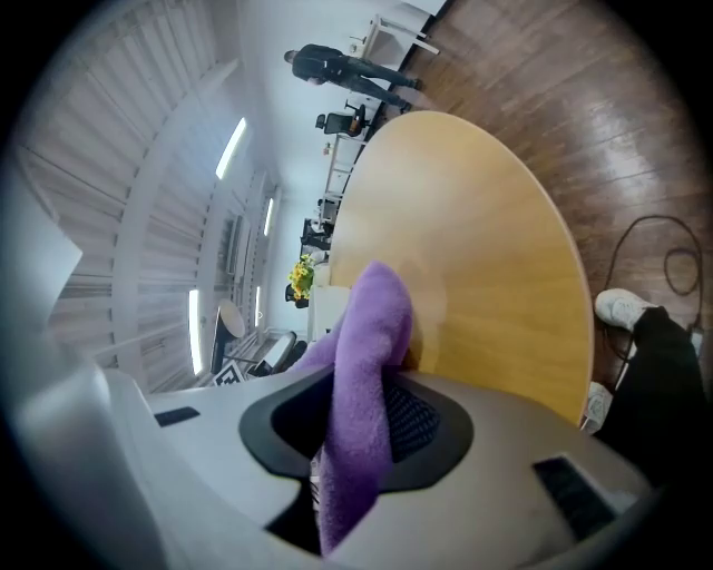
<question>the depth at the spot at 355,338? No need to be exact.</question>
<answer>That's 10 cm.</answer>
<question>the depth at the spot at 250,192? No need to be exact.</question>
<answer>That's 382 cm.</answer>
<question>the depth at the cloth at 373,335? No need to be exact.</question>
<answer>That's 10 cm.</answer>
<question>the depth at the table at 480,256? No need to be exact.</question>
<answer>That's 9 cm.</answer>
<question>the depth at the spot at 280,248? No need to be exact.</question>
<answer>That's 474 cm.</answer>
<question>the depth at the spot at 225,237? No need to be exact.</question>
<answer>That's 317 cm.</answer>
